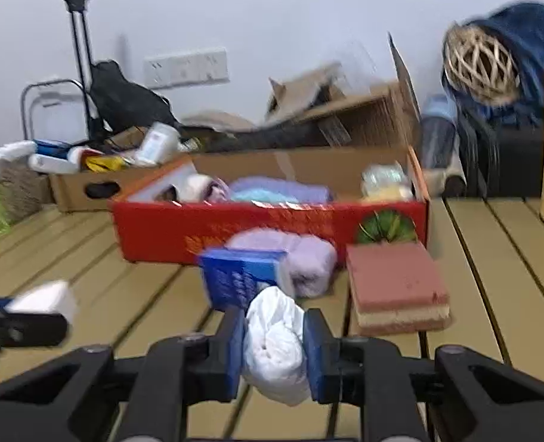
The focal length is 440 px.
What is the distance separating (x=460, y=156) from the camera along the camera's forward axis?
0.683 m

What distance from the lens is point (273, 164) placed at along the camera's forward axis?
0.634 m

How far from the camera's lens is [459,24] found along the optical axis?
919 millimetres

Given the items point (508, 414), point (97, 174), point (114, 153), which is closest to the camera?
point (508, 414)

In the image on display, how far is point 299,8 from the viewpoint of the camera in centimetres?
106.5

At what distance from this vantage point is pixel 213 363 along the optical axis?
0.095 m

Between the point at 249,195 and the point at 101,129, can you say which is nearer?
the point at 249,195

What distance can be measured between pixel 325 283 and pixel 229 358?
0.288m

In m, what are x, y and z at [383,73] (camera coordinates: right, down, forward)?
(0.285, -0.379, 1.070)

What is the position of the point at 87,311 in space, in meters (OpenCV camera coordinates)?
(-0.172, 0.085, 0.385)

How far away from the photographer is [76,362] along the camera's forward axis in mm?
83

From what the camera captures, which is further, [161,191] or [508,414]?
[161,191]

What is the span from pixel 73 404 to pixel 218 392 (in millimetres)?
35

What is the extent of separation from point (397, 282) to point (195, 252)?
0.214 meters

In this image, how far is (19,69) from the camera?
4.233 feet

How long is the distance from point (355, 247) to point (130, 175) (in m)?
0.397

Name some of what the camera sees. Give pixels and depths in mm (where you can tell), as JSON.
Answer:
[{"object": "trolley handle", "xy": [76, 21]}, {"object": "lilac towel roll", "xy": [302, 257], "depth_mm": 376}, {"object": "red cardboard box", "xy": [275, 221], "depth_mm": 416}, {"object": "wicker ball", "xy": [479, 63], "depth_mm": 863}, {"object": "pink layered sponge", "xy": [393, 289], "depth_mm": 319}, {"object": "blue pack", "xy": [238, 274], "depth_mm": 349}]

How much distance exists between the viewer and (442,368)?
84 mm
